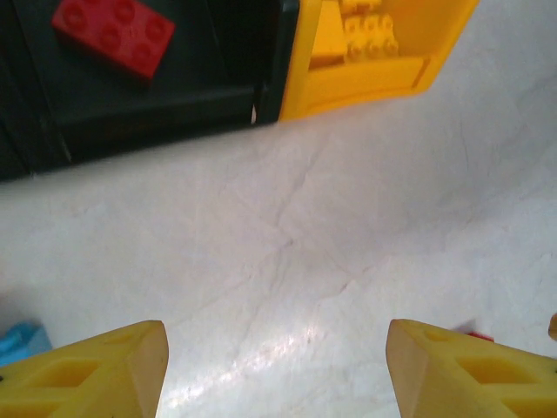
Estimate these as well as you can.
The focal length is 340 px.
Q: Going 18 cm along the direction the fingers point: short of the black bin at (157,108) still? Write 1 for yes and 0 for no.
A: 0
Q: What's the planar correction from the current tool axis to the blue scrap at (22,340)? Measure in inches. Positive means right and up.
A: -4.4, -1.8
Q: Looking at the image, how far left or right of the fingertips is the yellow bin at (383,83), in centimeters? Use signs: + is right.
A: 6.8
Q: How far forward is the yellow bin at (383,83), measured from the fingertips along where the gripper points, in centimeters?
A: 15.7
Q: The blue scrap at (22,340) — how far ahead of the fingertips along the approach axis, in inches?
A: 1.6
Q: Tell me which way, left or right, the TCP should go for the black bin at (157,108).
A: left
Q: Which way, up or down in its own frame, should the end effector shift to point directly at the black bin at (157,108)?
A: up
